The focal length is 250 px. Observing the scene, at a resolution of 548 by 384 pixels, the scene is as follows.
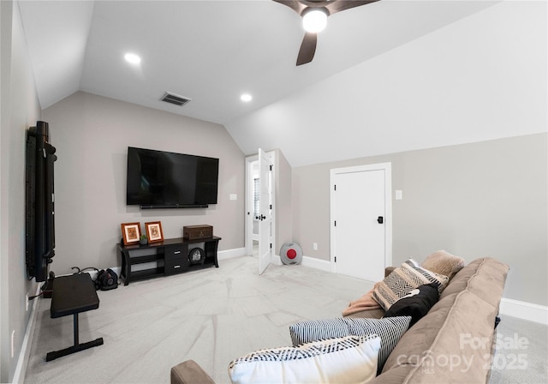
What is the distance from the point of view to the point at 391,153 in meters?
3.68

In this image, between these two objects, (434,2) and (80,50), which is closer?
(434,2)

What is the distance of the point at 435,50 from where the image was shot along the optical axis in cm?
247

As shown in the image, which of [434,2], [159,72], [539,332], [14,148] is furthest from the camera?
[159,72]

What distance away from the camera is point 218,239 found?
183 inches

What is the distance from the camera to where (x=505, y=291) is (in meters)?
2.78

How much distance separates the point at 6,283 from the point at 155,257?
2.80m

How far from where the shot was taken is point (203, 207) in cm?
495

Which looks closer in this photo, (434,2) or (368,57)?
(434,2)

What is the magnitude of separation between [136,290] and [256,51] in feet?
11.4

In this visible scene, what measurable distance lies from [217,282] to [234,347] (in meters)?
1.77

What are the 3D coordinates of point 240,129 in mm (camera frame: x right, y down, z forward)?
(-704, -1292, 5176)

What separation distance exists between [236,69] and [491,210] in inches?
135

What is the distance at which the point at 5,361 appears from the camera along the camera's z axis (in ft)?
4.53

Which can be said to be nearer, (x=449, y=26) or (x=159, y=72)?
(x=449, y=26)

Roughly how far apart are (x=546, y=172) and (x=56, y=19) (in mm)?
4670

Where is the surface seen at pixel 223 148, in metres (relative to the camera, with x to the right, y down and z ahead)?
(-1.08, -0.93, 5.37)

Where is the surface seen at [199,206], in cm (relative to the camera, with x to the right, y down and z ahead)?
(-146, 28, 489)

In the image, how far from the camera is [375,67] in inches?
114

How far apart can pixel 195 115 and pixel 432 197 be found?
13.7 ft

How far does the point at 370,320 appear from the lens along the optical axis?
106cm

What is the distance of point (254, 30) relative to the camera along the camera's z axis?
2357 mm

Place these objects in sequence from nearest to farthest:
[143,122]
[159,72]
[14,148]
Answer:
1. [14,148]
2. [159,72]
3. [143,122]
